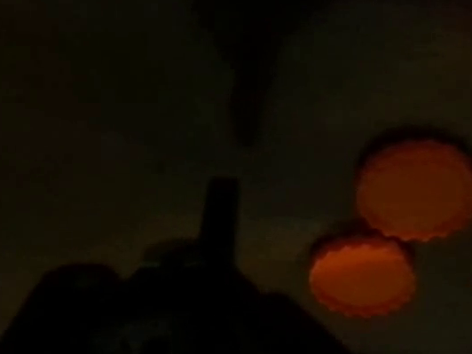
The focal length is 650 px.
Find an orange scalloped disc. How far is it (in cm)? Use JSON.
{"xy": [361, 273], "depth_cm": 18.5}
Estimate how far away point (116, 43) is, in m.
0.15
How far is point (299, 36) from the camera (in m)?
0.15
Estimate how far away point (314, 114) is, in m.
0.16
